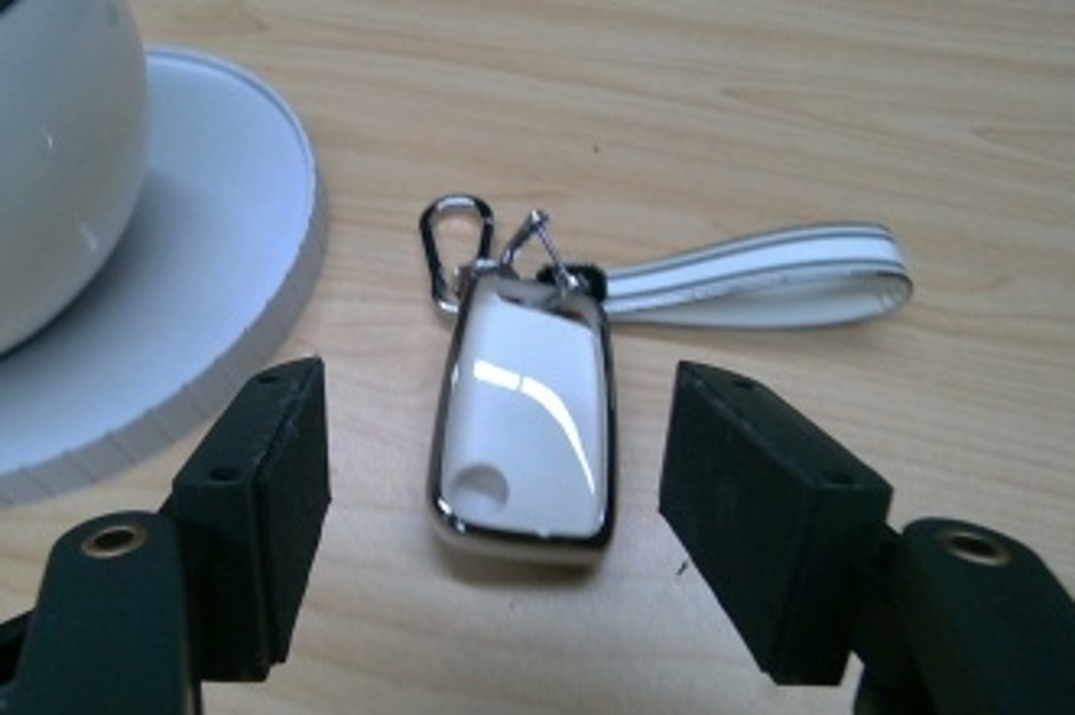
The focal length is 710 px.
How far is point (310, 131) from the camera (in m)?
0.24
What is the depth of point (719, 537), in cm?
8.6
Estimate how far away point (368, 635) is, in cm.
15.1
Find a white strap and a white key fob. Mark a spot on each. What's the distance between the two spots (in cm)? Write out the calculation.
White strap: pixel (771, 277), depth: about 16.9 cm
White key fob: pixel (527, 417), depth: about 15.9 cm
Gap across the image: about 6.9 cm
Depth gap = 16.9 - 15.9 = 1.0 cm
Distance = sqrt(gap across the image^2 + depth gap^2) = sqrt(6.9^2 + 1.0^2) = 7.0 cm
